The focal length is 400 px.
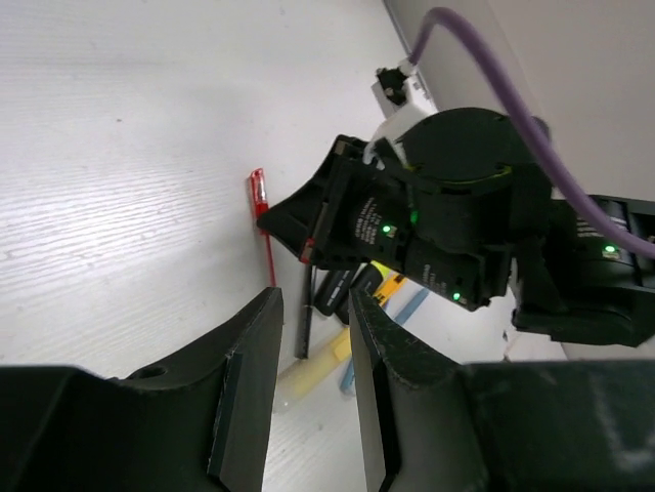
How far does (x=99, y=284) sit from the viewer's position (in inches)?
10.81

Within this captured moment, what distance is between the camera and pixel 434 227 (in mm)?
212

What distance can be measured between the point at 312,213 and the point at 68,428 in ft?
0.947

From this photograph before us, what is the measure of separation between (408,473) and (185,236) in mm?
299

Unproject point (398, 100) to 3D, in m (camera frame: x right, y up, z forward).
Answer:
(0.048, 0.106, 0.280)

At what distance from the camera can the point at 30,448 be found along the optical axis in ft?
0.101

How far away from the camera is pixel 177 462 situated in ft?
0.189

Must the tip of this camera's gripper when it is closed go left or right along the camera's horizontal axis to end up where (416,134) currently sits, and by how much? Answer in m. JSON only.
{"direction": "right", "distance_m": 0.049}

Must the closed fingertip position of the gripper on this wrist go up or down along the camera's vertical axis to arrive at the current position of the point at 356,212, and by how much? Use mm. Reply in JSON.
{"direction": "up", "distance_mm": 44}

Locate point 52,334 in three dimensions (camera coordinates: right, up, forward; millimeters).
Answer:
(-175, -52, 249)

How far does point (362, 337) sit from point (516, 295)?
0.525 feet

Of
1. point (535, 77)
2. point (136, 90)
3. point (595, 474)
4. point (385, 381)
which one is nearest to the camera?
point (595, 474)

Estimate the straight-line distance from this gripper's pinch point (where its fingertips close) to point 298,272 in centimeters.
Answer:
24.3

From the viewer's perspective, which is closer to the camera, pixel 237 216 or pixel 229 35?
pixel 237 216

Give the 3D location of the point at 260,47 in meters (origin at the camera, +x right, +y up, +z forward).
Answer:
(-0.078, 0.227, 0.443)

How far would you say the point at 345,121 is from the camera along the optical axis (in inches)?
19.95

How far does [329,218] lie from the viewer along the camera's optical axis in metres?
0.284

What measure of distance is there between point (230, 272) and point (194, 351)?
0.858 feet

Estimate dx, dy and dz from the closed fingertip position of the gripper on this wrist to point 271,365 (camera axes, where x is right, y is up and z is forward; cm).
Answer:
(-1.3, -1.9, -2.4)

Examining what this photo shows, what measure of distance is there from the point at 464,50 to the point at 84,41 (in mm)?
589

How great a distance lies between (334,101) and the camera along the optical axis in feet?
1.652

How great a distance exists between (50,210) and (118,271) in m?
0.058

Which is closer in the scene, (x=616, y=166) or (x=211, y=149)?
(x=211, y=149)

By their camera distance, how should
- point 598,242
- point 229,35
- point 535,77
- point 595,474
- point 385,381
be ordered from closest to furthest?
point 595,474 → point 385,381 → point 598,242 → point 229,35 → point 535,77

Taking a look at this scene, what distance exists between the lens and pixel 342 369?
0.392 m

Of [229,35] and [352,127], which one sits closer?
[229,35]

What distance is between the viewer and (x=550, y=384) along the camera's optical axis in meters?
0.033
